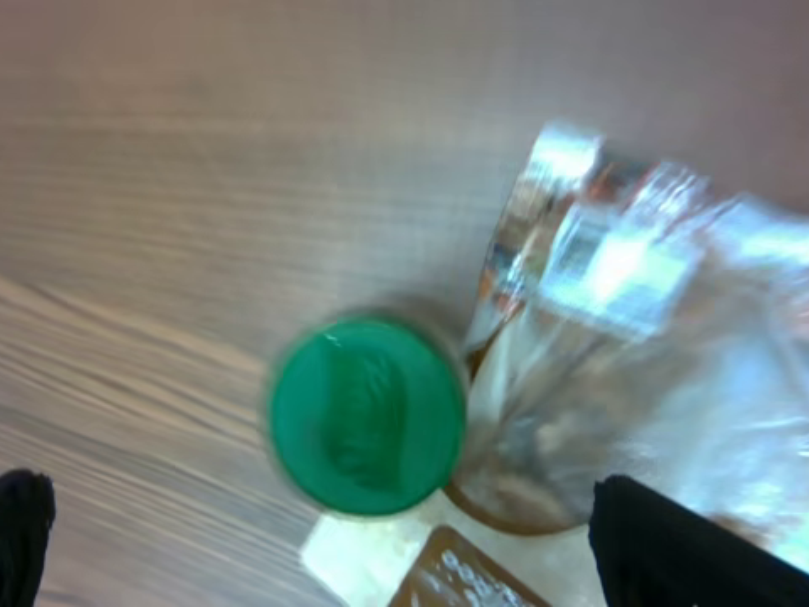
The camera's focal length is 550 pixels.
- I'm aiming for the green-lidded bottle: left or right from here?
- right
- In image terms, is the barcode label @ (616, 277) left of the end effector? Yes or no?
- no
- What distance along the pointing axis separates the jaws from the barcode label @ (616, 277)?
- ~119mm
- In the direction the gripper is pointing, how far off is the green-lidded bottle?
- ~71mm
